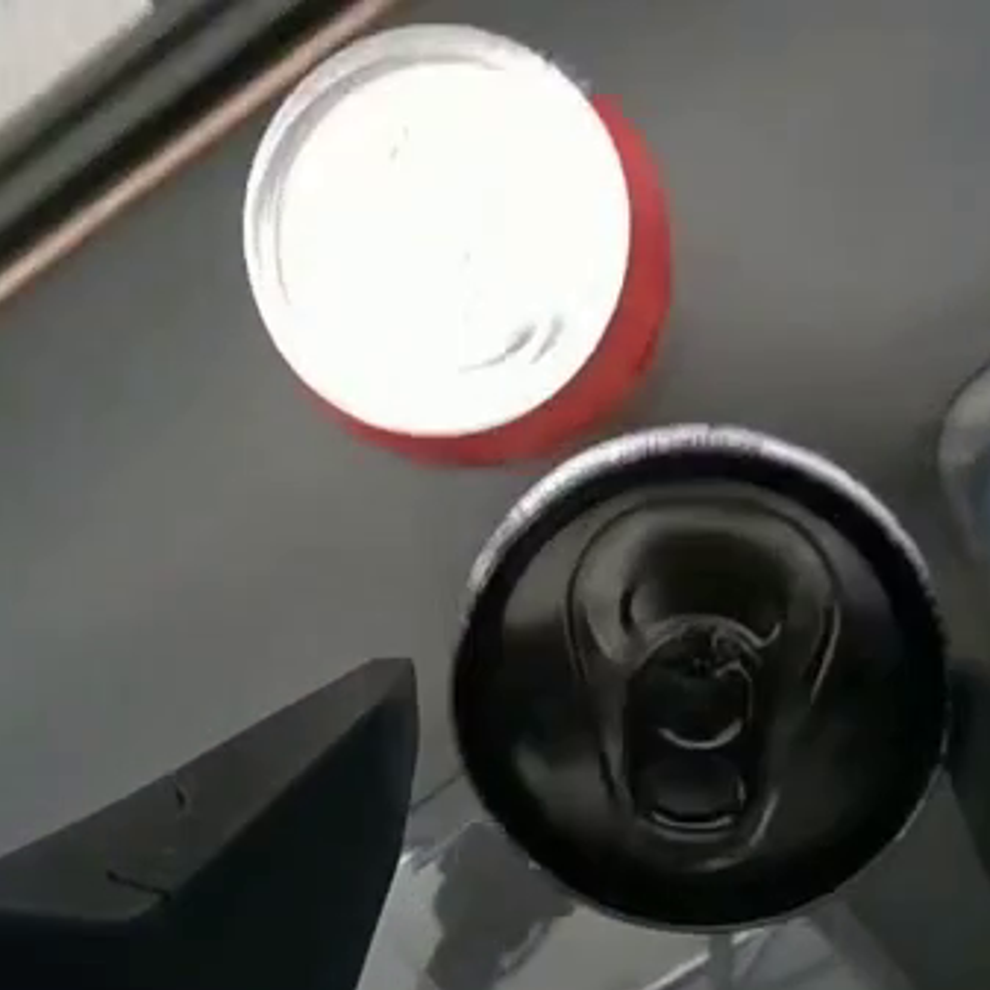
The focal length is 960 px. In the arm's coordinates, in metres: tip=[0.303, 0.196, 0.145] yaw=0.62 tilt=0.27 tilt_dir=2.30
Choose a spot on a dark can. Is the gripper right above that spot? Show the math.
Dark can: at (700, 683)
Going straight down, the gripper lands at: (695, 703)
Gap right in the picture: about -0.001 m
Gap up in the picture: about 0.004 m
Picture right, in the arm's axes = (cos(yaw), sin(yaw)) = (cos(0.62), sin(0.62)) = (0.814, 0.581)
Picture up, in the arm's axes = (-sin(yaw), cos(yaw)) = (-0.581, 0.814)
Move = gap right * picture right + gap up * picture up = -0.001 * (0.814, 0.581) + 0.004 * (-0.581, 0.814) = (-0.003, 0.003) m
New position = tip + move = (0.303, 0.196) + (-0.003, 0.003) = (0.300, 0.199) m
Distance to move = sqrt((-0.003)^2 + 0.003^2) = 0.004 m
Lined up (within 0.02 m)? 0.004 < 0.02, so yes
